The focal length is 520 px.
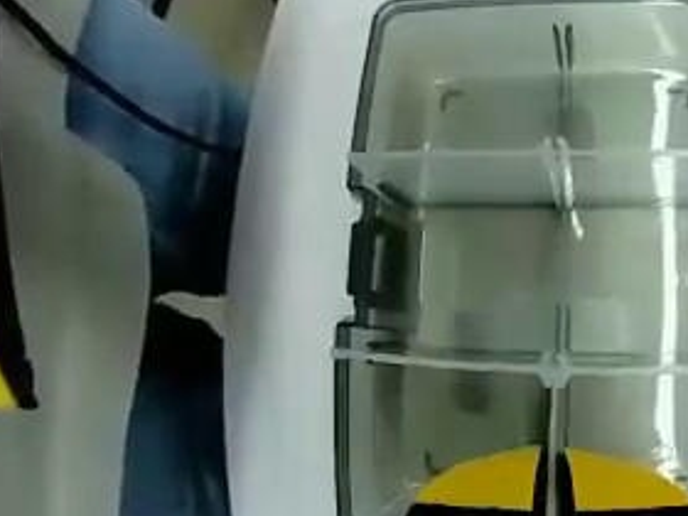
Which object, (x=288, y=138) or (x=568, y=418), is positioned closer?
(x=568, y=418)

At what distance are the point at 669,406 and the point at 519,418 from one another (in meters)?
0.05

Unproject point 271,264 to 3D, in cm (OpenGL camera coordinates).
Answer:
(-3.0, -0.3, -21.0)

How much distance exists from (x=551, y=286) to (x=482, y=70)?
8.5cm

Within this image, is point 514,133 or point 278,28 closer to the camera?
point 514,133

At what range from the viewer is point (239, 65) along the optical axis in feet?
4.10

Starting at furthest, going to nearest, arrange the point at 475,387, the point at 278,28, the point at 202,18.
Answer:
the point at 202,18 → the point at 278,28 → the point at 475,387

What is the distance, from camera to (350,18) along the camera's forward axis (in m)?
0.21

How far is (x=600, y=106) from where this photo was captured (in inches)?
6.31

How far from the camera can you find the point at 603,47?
0.488ft

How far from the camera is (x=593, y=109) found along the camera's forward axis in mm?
161

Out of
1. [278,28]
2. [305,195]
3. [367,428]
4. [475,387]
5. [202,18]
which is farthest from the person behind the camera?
[202,18]

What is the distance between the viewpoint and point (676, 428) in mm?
135

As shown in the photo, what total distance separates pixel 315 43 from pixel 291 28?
0.063 feet

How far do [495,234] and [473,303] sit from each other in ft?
0.08

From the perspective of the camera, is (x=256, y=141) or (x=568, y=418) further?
(x=256, y=141)

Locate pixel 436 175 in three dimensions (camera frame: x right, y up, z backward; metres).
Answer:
(0.027, 0.024, -0.148)

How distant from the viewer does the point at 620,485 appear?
8.0 centimetres

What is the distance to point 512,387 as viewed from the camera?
162 mm

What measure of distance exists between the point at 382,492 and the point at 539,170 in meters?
0.10

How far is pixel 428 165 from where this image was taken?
0.455 ft

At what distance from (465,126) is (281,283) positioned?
93mm

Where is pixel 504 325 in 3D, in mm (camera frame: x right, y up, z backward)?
(53, -23, -165)
